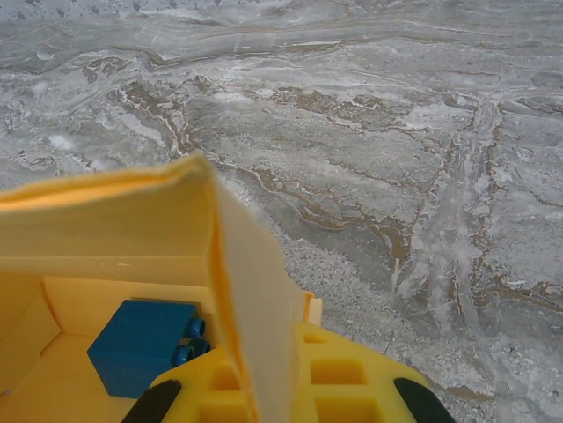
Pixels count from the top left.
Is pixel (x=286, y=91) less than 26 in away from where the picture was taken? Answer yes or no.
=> Yes
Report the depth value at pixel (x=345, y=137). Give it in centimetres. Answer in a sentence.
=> From the lens, pixel (x=345, y=137) is about 26.9 cm away.
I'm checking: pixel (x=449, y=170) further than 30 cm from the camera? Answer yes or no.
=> No
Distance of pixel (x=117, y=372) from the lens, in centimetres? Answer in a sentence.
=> From where the picture was taken, pixel (x=117, y=372) is about 14.8 cm away.
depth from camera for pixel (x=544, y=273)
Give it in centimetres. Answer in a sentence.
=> Pixel (x=544, y=273) lies at roughly 18.8 cm from the camera.
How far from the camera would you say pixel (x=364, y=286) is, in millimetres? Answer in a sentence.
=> Pixel (x=364, y=286) has a depth from the camera of 195 mm.
